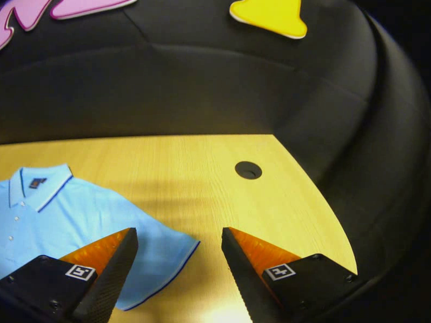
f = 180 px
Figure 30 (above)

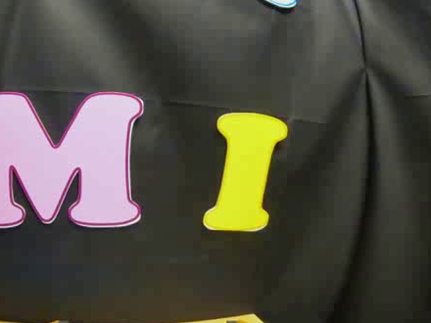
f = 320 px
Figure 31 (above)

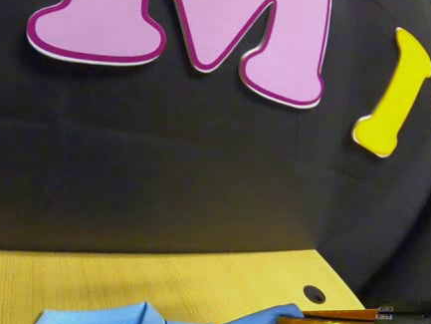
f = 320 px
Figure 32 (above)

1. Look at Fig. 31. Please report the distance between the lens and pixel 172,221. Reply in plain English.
Estimated at 0.668 metres.
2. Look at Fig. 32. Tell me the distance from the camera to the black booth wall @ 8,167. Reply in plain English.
Roughly 0.266 metres.
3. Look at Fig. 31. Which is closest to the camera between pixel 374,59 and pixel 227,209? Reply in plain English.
It looks like pixel 227,209 is nearer.
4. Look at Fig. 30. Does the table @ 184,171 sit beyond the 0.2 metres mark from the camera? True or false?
true
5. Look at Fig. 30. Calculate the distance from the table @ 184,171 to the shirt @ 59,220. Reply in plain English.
Estimated: 0.240 metres.
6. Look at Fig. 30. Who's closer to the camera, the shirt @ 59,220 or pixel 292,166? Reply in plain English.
It's the shirt @ 59,220.
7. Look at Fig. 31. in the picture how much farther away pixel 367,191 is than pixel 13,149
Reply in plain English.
I'd say 0.293 metres.
